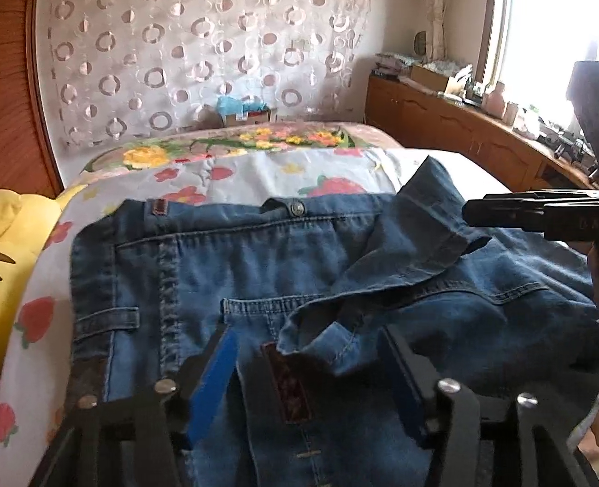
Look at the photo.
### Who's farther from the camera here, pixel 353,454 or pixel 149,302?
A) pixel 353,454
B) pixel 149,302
B

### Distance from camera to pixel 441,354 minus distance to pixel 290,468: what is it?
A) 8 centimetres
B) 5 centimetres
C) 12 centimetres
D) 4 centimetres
D

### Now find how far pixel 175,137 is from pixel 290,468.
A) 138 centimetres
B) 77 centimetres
A

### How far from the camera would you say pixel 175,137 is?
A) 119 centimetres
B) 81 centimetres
A

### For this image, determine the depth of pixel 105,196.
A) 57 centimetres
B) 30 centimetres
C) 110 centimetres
B

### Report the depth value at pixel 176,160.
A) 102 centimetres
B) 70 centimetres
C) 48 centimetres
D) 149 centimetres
A

